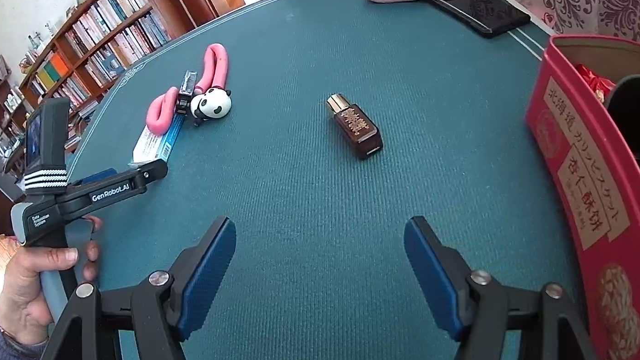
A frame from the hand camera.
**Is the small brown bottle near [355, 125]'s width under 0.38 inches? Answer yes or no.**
No.

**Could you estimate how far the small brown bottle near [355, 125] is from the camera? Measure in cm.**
18.7 centimetres.

